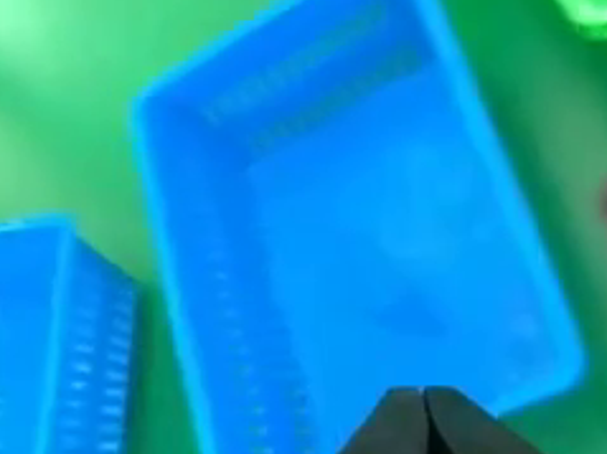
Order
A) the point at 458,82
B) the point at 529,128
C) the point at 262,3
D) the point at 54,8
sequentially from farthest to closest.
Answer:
the point at 54,8 → the point at 262,3 → the point at 529,128 → the point at 458,82

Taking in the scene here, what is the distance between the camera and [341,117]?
0.318 meters

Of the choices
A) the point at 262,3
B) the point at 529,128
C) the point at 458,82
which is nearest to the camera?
the point at 458,82

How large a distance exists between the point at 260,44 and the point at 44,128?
0.588 ft

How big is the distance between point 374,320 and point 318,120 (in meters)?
0.081

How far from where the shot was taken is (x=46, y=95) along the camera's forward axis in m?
0.430

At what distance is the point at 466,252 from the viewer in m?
0.285

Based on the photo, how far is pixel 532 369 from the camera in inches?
10.30

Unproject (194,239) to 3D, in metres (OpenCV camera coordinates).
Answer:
(-0.037, 0.005, 0.283)

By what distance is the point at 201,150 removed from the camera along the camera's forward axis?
1.006 feet

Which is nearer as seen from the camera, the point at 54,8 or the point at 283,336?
the point at 283,336

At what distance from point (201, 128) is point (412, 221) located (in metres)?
0.085

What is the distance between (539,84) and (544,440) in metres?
0.125

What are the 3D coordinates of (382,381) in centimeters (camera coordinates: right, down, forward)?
(2.8, 5.5, 28.5)

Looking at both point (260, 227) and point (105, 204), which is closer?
point (260, 227)

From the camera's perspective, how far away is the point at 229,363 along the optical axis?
265 mm

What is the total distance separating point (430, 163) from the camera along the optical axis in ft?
0.988

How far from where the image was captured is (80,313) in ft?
1.022

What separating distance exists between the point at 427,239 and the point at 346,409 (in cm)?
6.7

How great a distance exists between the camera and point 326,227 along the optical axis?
1.032 ft

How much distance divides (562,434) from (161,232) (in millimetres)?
145

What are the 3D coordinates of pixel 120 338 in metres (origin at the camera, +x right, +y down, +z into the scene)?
(-0.074, 0.046, 0.338)
